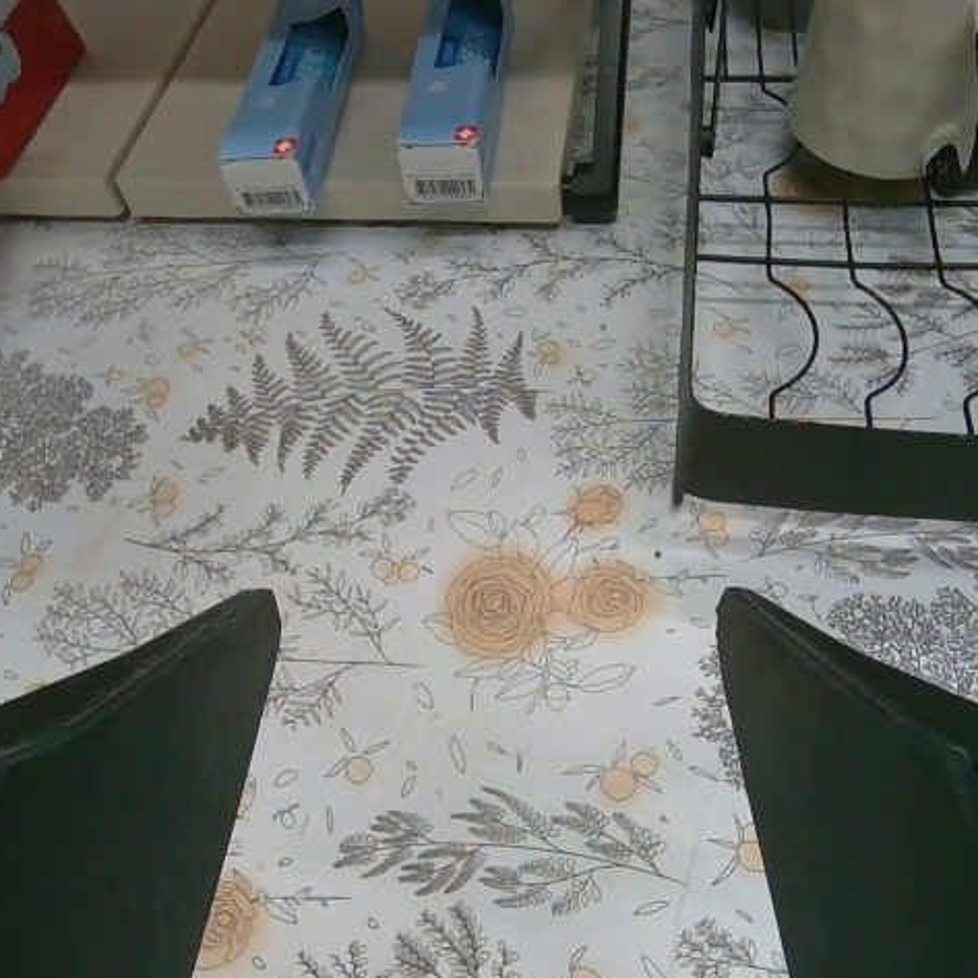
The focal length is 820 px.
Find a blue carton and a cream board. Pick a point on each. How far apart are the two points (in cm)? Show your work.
Blue carton: pixel (278, 145), depth ~ 35.4 cm
Cream board: pixel (172, 170), depth ~ 41.0 cm
Gap in the image plane ~ 7.0 cm
Depth gap = 41.0 - 35.4 = 5.6 cm
Distance = sqrt(gap in the image plane**2 + depth gap**2) = sqrt(7.0**2 + 5.6**2) = 9.0 cm
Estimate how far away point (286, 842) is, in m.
0.271
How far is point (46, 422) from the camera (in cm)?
37.1
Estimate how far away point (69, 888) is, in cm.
8.1
